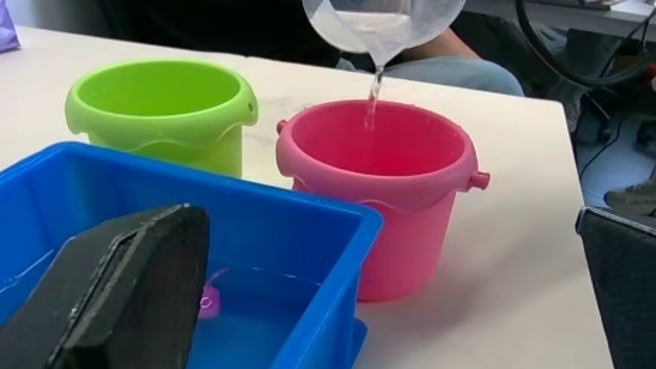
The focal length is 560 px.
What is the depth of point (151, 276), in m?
0.07
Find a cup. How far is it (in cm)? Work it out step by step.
Location: (193, 133)
Edge pixels: (74, 85), (242, 125)
Size in the image = sqrt((242 - 74)^2 + (125 - 85)^2) = 173 px
Real size: about 10.9 cm
Depth = focal length * real size / size in the image = 560 * 10.9 / 173 = 35.3 cm
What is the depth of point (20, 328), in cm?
5.9
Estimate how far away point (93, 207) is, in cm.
32.6
